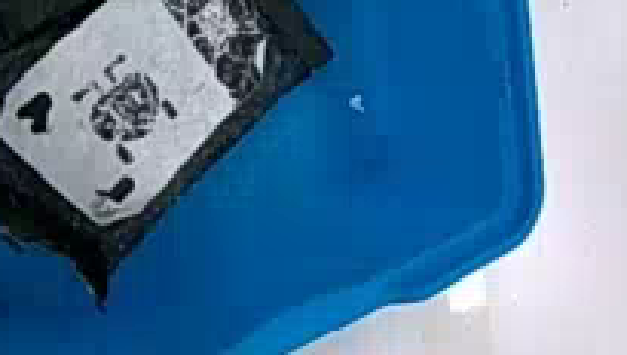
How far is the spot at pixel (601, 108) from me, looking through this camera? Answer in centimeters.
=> 39.0 cm
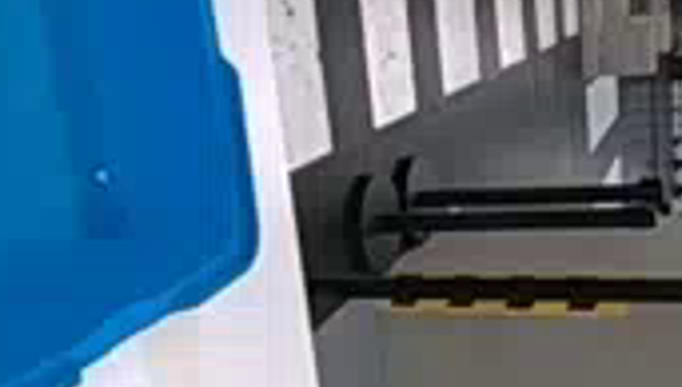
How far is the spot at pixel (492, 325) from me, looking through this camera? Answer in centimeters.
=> 264.5 cm
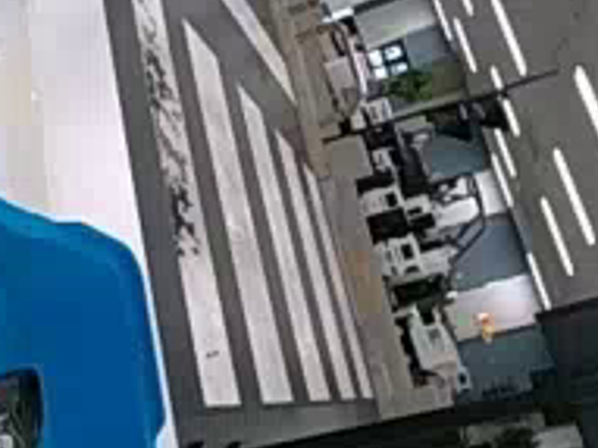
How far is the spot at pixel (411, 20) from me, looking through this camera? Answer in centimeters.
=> 825.6 cm
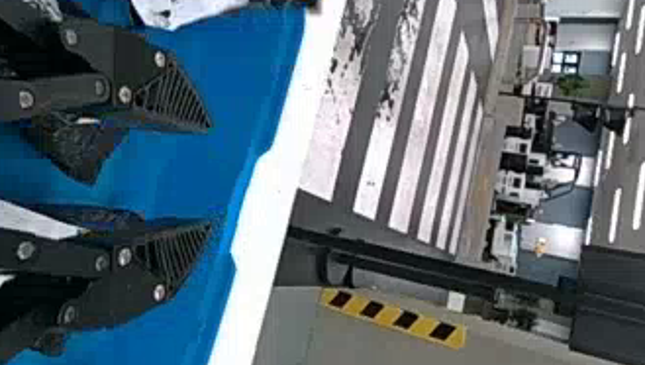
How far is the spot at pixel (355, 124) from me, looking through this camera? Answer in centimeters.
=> 241.1 cm
